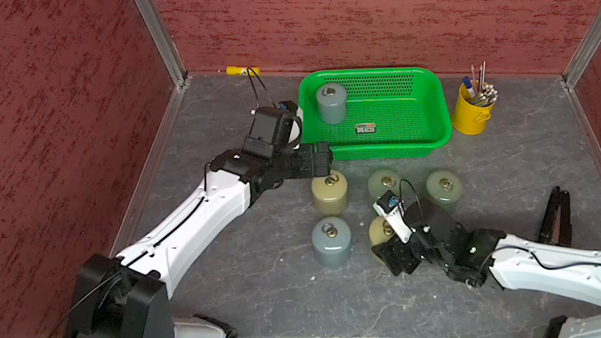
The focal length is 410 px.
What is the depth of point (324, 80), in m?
1.110
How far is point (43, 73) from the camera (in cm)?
72.8
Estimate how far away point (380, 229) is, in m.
0.832
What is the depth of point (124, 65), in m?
0.992
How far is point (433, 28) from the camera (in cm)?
114.3
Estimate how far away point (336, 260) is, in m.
0.868
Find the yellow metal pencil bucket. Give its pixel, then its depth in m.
(471, 118), 1.048 m
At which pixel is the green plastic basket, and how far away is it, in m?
(393, 113), 1.144 m
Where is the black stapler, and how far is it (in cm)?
(557, 230), 91.5 cm
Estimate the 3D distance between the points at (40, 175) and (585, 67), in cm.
135.0
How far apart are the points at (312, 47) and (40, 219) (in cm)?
73.7
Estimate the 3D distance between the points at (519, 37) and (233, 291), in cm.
97.7
